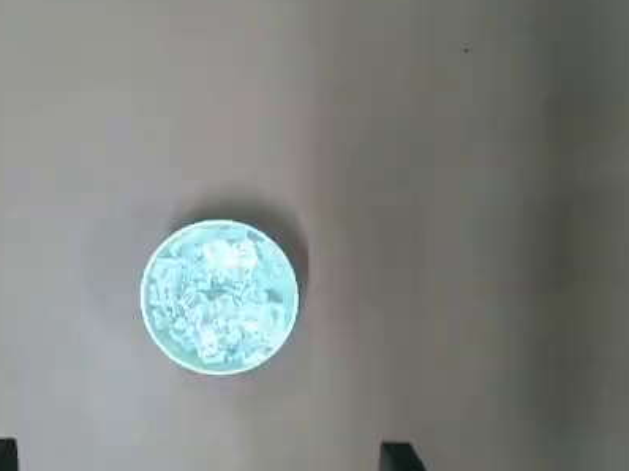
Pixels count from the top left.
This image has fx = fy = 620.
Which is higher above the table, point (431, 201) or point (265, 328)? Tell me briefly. Point (265, 328) is higher.
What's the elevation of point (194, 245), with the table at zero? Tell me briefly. It's 1.6 inches up.
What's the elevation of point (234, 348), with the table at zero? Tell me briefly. It's 1.9 inches up.
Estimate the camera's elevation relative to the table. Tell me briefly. It's 22.3 inches up.
